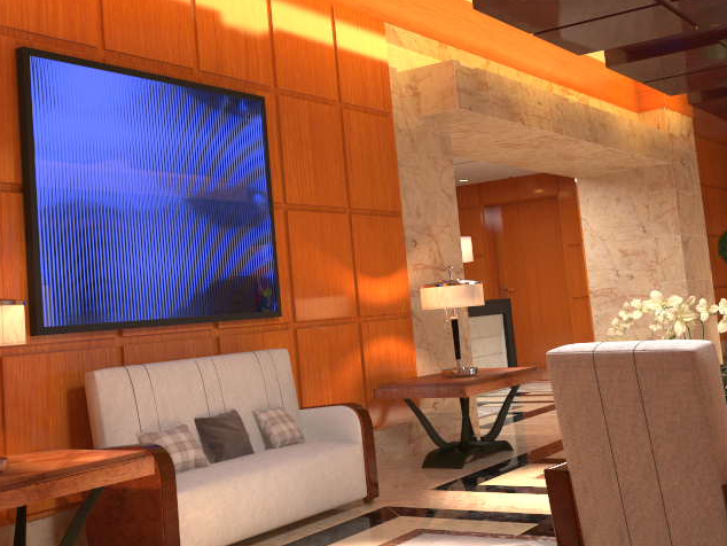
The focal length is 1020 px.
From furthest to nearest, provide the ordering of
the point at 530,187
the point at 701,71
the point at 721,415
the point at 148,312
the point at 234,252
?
the point at 530,187 > the point at 701,71 > the point at 234,252 > the point at 148,312 > the point at 721,415

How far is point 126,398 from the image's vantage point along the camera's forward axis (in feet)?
16.6

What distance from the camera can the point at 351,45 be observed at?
305 inches

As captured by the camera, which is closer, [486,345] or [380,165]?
[380,165]

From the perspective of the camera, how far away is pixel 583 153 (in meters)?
11.9

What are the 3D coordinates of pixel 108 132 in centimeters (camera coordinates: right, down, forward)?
(-139, -76, 541)

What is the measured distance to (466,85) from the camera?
28.4 ft

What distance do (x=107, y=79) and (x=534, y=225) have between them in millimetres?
11840

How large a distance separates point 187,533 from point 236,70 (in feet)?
10.1

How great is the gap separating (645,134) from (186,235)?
845cm

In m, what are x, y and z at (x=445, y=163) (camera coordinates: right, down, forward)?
(0.72, -0.97, 8.97)

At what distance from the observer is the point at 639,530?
3153mm

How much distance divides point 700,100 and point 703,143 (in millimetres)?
4463

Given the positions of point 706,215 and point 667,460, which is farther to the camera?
point 706,215

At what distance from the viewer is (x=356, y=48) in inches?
307

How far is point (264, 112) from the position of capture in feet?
21.7

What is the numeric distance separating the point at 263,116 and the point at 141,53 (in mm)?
1079

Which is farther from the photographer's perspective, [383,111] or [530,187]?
[530,187]

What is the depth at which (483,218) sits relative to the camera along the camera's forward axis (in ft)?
54.5

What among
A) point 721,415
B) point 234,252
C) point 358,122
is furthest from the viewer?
point 358,122

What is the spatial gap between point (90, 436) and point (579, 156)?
27.2ft

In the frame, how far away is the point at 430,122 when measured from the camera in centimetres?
881

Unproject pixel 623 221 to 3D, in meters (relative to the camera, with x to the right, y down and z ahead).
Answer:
(3.51, -0.70, 14.05)
